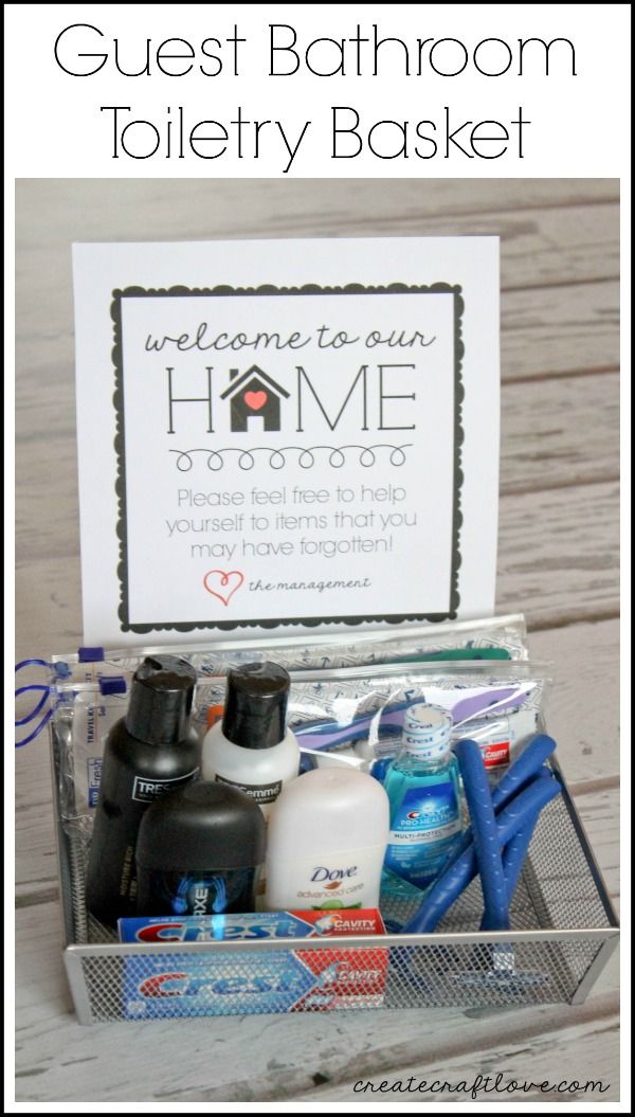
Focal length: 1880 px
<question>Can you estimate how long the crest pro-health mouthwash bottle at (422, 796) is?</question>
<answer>0.080 meters</answer>
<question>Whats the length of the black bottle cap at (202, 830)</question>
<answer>0.053 meters</answer>
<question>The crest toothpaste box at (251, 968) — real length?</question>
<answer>0.112 meters</answer>
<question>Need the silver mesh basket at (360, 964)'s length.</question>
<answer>0.236 meters</answer>
